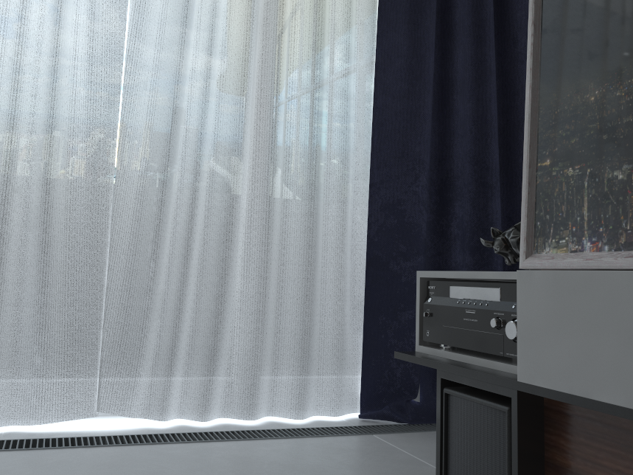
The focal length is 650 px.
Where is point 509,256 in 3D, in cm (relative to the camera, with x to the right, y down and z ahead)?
(47, 4, 160)

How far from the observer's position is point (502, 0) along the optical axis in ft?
8.71

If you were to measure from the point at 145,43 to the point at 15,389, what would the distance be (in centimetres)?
115

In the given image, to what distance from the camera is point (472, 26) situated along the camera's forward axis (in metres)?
2.57

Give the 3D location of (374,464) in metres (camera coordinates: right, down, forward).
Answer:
(0.15, 0.59, 1.77)

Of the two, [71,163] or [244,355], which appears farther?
[244,355]

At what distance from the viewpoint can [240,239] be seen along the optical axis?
2204 mm

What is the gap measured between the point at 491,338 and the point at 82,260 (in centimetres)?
128

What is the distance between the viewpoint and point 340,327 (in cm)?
232

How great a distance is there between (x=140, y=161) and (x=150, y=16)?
49 cm

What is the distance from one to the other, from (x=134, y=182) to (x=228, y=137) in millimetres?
347

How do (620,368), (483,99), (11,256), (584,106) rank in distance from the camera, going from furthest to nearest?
(483,99), (11,256), (584,106), (620,368)

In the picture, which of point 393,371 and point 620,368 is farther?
point 393,371

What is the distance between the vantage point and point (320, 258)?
2.33 m

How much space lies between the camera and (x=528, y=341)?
112 centimetres

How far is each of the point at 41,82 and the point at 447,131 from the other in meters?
1.47

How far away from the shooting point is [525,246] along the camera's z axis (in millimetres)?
1140

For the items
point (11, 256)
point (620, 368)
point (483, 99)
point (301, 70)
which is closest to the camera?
point (620, 368)

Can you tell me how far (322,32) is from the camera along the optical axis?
229 cm

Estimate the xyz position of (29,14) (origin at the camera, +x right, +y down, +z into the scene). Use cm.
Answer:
(-90, -70, 197)

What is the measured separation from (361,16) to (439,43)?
0.35 m

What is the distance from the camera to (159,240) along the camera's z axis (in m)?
2.06

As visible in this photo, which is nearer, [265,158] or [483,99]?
[265,158]
